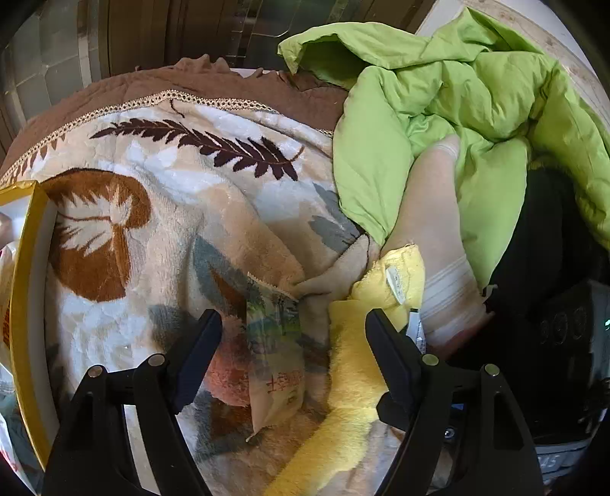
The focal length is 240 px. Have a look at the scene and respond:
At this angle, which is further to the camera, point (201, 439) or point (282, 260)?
point (282, 260)

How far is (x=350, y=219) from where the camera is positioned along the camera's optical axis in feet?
0.75

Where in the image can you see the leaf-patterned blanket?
(160,229)

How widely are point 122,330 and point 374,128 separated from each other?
0.940ft

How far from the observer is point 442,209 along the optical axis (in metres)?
0.20

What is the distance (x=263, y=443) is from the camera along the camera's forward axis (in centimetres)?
12.0

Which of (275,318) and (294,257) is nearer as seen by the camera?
(275,318)

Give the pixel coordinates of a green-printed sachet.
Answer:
[276, 363]

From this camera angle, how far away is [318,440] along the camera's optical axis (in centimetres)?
11.6

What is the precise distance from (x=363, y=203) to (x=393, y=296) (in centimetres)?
9.5

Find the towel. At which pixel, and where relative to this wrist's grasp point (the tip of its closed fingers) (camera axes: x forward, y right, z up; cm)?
[355, 378], offset (-0.2, 3.9, -4.6)

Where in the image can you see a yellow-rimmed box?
(23, 305)

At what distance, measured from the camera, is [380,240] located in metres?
0.22

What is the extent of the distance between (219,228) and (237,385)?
0.11 metres

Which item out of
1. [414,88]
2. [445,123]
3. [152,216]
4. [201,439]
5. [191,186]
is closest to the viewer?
[201,439]

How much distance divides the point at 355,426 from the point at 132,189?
23.2cm

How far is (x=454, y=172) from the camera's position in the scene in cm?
19.9

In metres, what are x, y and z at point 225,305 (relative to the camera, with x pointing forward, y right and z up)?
(0.148, -0.045, -0.037)

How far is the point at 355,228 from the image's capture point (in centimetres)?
22.8

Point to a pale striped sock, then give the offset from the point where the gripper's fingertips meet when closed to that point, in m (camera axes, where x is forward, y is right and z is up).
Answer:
(439, 237), offset (0.062, 0.138, 0.047)

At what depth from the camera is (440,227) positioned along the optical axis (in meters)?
0.19

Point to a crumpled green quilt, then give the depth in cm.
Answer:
(458,95), 18.9 cm

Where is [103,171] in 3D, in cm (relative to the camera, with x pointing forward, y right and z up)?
(15.2, -17.2, 7.1)
